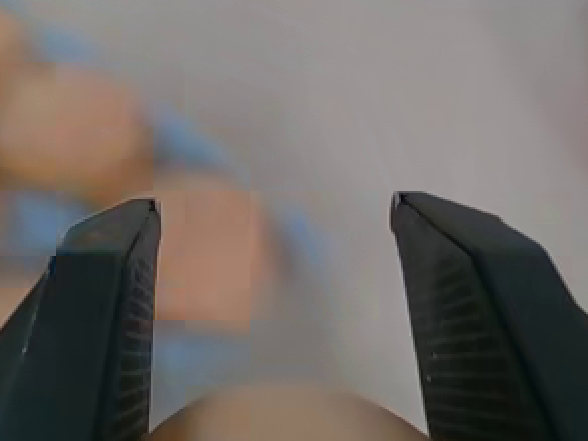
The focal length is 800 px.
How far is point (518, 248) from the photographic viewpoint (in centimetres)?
7.9

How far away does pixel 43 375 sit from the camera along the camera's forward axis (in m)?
0.062

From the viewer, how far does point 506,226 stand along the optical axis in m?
0.084

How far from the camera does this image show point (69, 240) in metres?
0.079

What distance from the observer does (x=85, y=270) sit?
73 millimetres

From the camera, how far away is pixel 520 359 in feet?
0.220

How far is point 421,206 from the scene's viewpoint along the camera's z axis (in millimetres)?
94

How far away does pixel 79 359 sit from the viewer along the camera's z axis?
0.064 meters

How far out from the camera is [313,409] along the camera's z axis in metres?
0.075
